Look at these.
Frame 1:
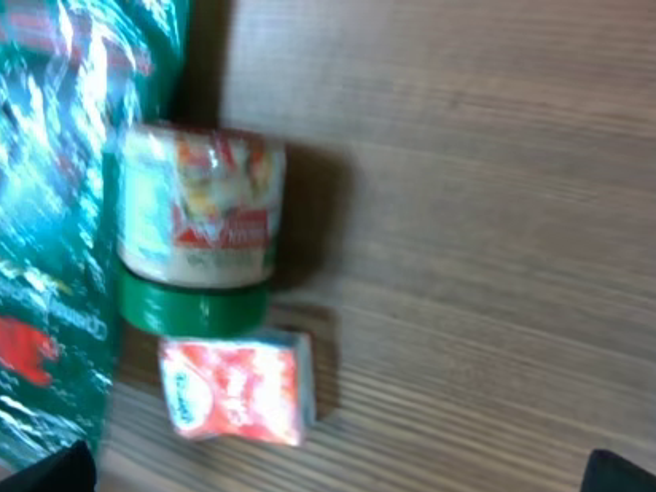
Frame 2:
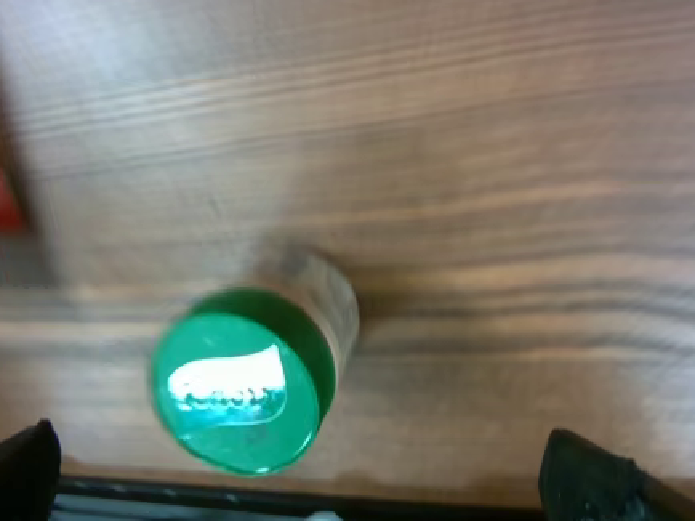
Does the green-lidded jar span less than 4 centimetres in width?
No.
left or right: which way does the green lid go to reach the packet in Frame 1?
left
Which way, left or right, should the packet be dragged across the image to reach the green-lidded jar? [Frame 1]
right
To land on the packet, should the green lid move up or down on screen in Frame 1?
up
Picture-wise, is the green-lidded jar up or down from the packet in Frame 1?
down
